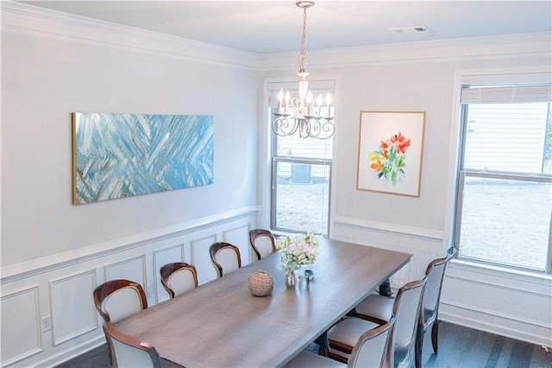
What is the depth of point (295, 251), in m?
3.195
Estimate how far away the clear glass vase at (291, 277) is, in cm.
326.6
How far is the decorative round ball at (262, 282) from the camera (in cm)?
305.9
